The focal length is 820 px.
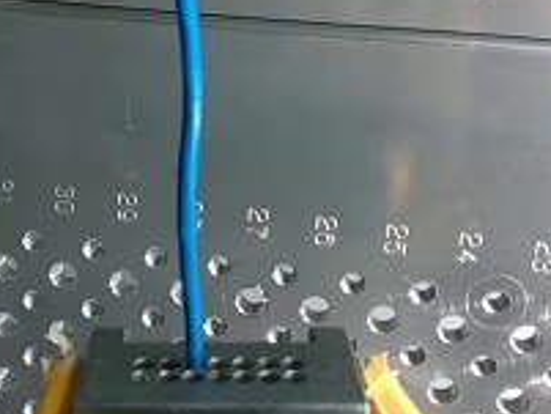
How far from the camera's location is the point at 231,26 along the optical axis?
230 millimetres

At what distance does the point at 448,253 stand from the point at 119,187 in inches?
3.84

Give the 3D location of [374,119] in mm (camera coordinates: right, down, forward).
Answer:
(27, -24, 231)

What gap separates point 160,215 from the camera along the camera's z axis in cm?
24.5

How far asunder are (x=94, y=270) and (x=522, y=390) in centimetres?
13.3

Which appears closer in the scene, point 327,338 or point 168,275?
point 327,338

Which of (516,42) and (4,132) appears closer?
(516,42)

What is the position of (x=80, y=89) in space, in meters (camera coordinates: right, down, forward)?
(-0.056, -0.034, 0.239)

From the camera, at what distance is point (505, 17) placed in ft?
0.724

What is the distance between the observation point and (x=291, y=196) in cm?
23.9

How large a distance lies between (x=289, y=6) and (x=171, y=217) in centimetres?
6.9

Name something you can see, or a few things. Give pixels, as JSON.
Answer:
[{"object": "blue cable", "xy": [187, 127]}]

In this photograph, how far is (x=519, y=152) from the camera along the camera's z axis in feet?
0.750

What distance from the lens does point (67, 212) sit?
0.249 m

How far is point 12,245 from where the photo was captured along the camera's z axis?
0.833 ft

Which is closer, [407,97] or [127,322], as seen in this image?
[407,97]

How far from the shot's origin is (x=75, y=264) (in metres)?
0.253
